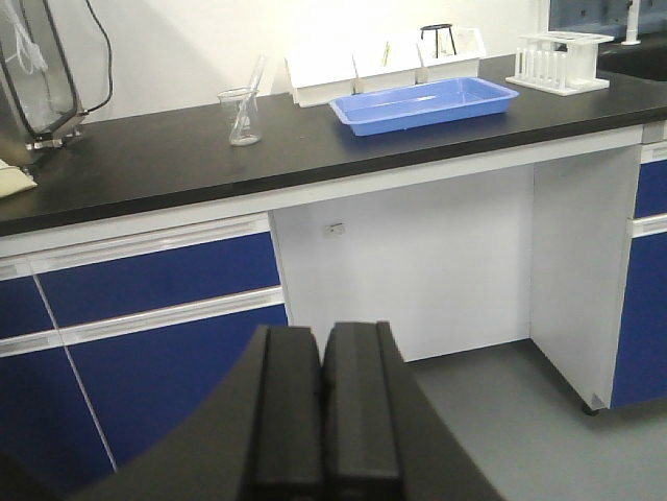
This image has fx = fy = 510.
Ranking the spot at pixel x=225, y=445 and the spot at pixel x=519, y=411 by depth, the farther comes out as the spot at pixel x=519, y=411.
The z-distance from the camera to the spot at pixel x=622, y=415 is 1.21 m.
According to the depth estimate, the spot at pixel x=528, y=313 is 1.45 m from the camera.
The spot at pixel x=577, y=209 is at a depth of 1.12 m.
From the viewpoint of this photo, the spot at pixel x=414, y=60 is 1.23 m away.
